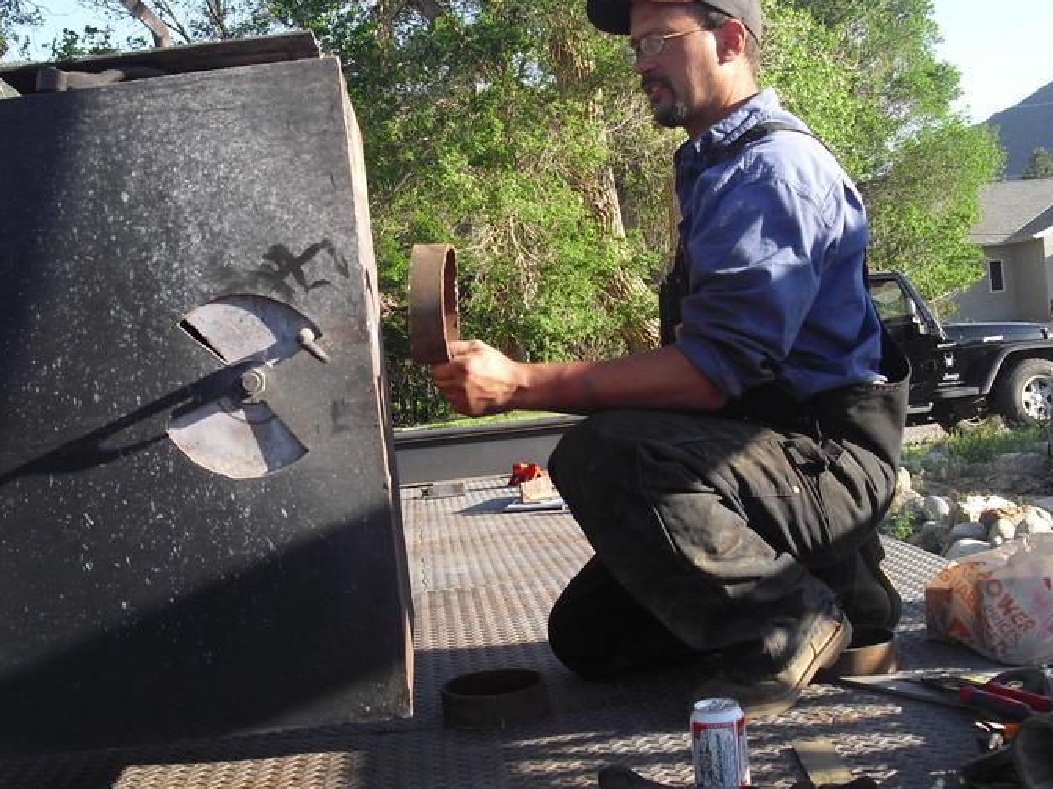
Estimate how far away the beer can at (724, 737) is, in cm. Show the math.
Edge pixels: (715, 697), (723, 788)
Actual size: about 11.5 cm
Apparent size = sqrt((723 - 715)^2 + (788 - 697)^2) = 91 px
Focal length: about 1470 px
Depth = focal length * actual size / apparent size = 1470 * 11.5 / 91 = 185.8 cm
